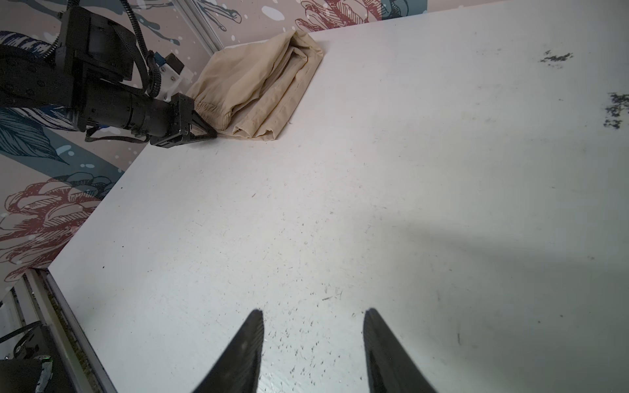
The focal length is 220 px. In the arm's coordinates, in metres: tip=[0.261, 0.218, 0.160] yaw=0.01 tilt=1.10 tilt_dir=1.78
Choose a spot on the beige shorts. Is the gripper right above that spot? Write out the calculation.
Beige shorts: pixel (259, 85)
Going straight down, the gripper lands at: (370, 335)
Error right in the picture ≈ -0.150 m
Error up in the picture ≈ 0.404 m
Picture right, in the arm's axes = (cos(yaw), sin(yaw)) = (cos(0.01), sin(0.01)) = (1.000, 0.010)
Picture up, in the arm's axes = (-sin(yaw), cos(yaw)) = (-0.010, 1.000)
Move = error right × picture right + error up × picture up = -0.150 × (1.000, 0.010) + 0.404 × (-0.010, 1.000) = (-0.154, 0.403) m
Target = tip + move = (0.261, 0.218) + (-0.154, 0.403) = (0.107, 0.621) m
Distance to move = √((-0.154)² + 0.403²) = 0.431 m
Lined up (within 0.02 m)? 0.431 ≥ 0.02, so no
